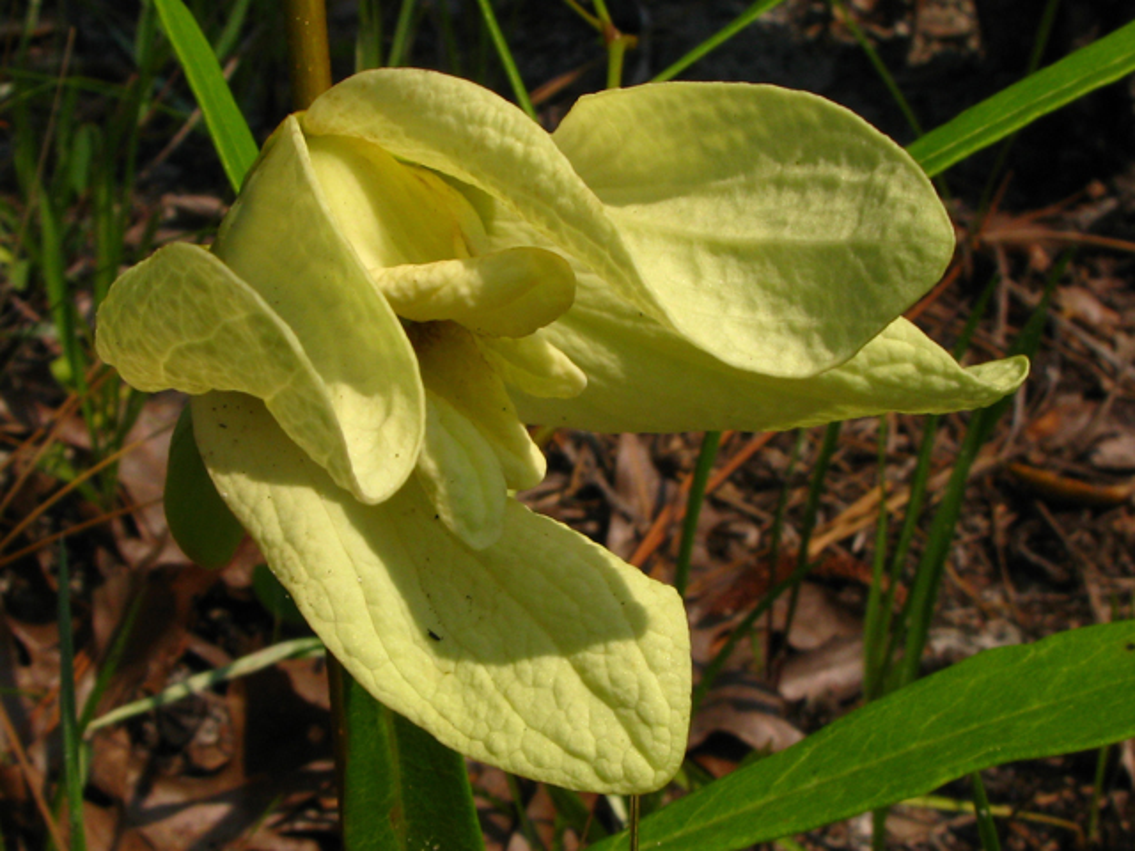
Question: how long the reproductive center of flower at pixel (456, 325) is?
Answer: 1.6 in

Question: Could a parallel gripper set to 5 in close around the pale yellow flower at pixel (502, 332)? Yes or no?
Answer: yes

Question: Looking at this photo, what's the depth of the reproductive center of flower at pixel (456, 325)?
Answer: 6.4 in

